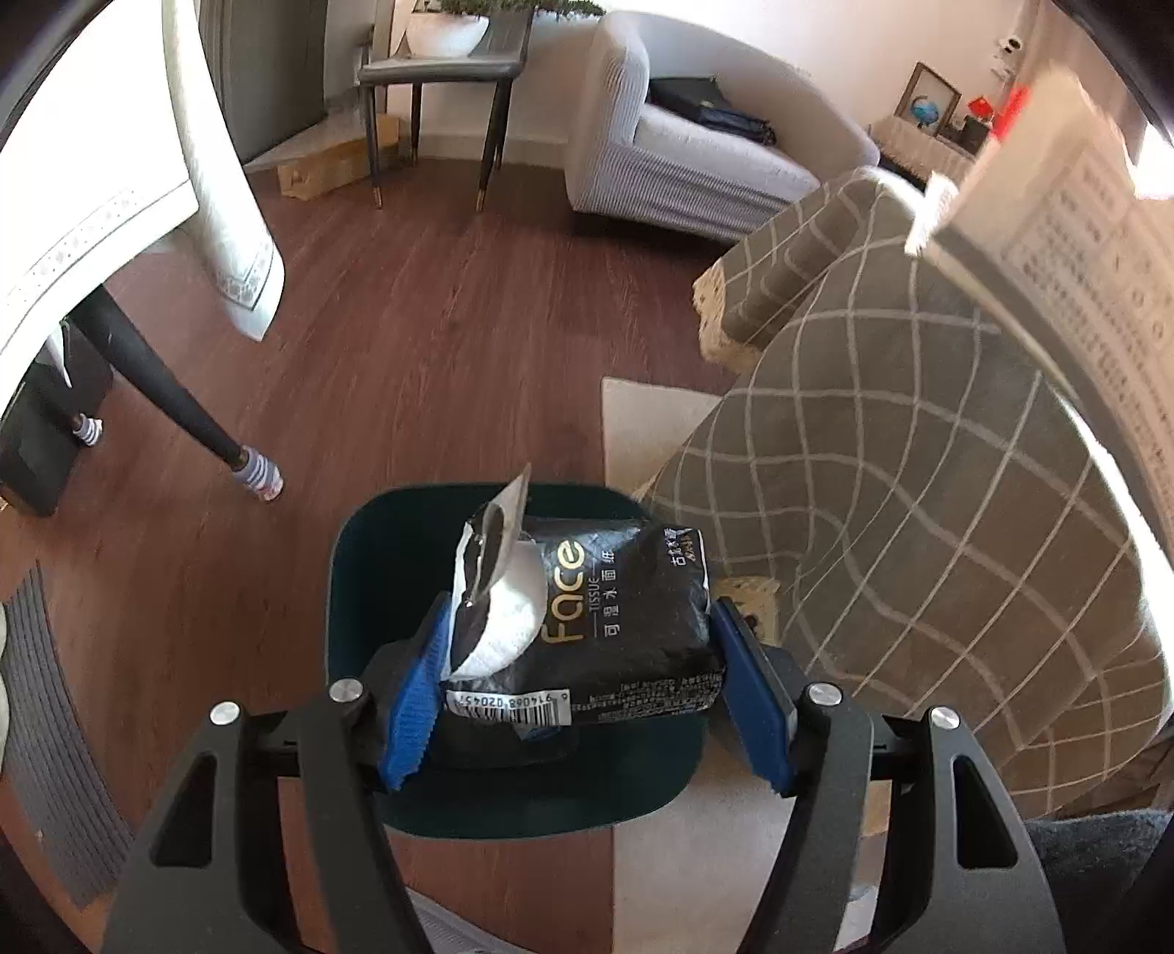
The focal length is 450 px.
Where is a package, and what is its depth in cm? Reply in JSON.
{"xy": [577, 621], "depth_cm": 10.4}
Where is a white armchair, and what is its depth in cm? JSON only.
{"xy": [637, 160], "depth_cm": 78.3}
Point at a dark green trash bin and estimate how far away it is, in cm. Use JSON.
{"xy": [393, 551], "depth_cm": 32.1}
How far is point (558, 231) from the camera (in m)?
1.023
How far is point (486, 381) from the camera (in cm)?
71.5
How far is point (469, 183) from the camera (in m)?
1.126
